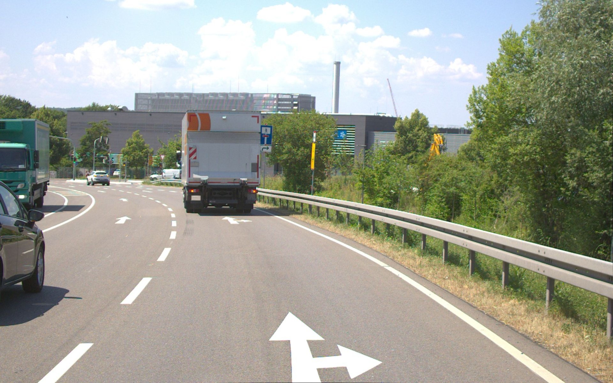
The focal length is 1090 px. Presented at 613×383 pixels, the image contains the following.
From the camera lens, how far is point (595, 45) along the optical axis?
36316mm

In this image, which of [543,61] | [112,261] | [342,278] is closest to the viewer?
[342,278]

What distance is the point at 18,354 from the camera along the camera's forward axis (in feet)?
29.9

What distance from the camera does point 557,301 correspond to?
37.9 feet

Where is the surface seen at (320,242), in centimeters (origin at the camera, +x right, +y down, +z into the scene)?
(35, 117, 2342)

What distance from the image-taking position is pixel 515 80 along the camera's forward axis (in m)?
40.5

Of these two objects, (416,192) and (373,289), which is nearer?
(373,289)

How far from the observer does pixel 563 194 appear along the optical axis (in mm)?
45032

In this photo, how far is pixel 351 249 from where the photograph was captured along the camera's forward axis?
2143 cm

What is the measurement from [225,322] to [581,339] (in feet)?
11.5

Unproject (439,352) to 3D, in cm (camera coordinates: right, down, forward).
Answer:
(115, 139, 931)

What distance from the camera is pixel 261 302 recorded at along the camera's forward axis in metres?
12.9

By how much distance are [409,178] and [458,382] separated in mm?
62578

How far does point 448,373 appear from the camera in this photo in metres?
8.35

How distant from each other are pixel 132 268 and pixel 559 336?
8453mm

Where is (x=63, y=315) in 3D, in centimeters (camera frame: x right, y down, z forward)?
(-258, 136, 1170)

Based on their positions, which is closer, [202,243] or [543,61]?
[202,243]

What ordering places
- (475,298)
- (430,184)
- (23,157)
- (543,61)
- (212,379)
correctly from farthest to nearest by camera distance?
(430,184), (23,157), (543,61), (475,298), (212,379)

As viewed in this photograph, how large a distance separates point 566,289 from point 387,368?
12.6 feet

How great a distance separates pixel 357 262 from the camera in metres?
18.3

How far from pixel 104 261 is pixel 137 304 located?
577cm

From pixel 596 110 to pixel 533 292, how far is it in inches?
996

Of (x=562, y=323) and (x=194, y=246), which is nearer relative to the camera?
(x=562, y=323)
